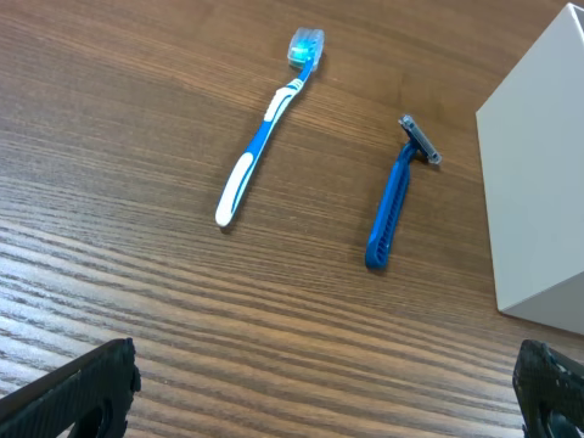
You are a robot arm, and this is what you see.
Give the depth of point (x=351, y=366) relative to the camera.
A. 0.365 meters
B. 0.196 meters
B
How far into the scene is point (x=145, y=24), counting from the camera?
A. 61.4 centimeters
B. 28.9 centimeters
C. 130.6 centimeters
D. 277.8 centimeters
B
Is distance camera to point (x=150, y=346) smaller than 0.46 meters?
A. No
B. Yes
B
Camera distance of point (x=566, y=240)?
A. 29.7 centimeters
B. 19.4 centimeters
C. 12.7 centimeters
B
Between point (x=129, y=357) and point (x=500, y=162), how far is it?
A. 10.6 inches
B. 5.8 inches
A
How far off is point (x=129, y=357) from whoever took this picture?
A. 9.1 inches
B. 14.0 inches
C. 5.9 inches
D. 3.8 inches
D
